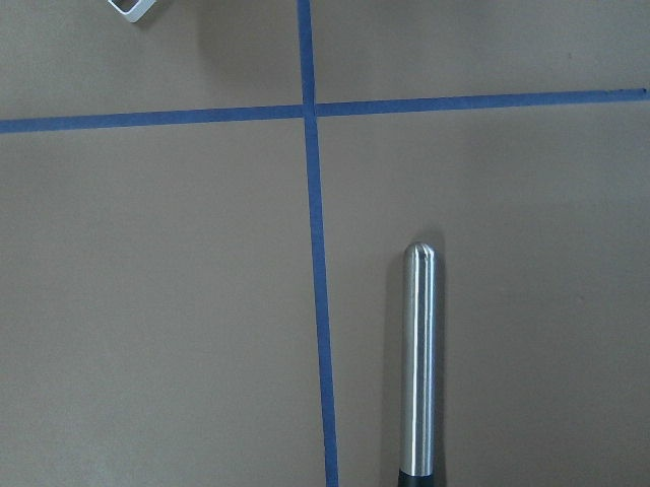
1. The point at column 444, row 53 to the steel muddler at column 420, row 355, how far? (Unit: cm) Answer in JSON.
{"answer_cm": 23.3}
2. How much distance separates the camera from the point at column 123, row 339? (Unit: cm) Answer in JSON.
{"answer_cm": 36.3}
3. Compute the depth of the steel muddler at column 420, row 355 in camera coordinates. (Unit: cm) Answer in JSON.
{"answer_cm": 36.3}
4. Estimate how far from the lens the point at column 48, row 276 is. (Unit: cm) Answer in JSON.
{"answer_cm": 35.8}
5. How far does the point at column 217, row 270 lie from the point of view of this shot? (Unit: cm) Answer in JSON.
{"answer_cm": 36.3}
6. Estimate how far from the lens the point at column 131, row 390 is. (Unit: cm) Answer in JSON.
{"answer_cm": 36.5}
